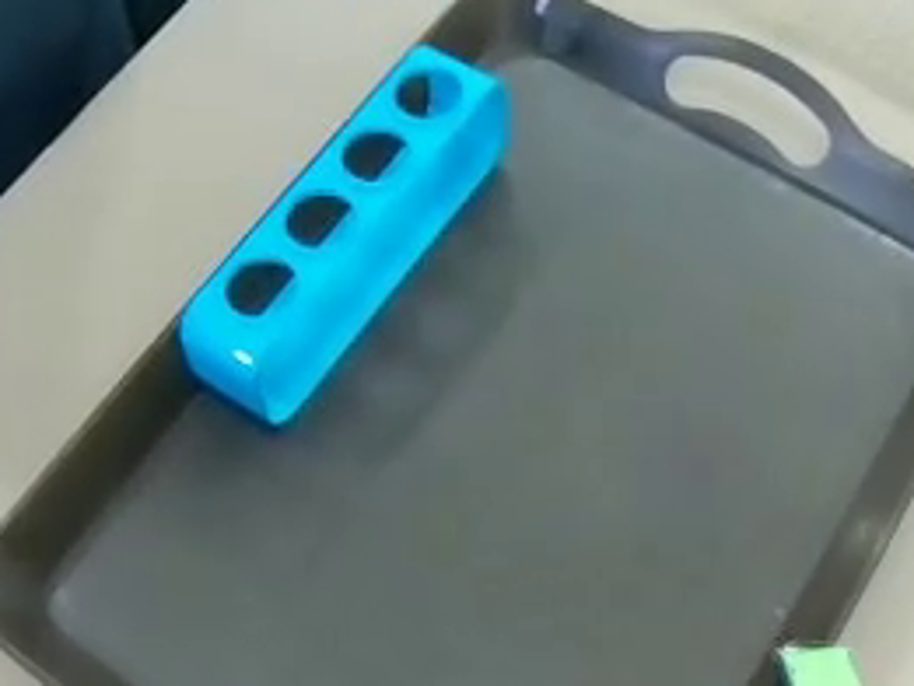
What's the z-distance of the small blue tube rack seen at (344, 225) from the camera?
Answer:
Roughly 49.6 cm.
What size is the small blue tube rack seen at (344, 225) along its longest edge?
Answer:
Roughly 17.4 cm.
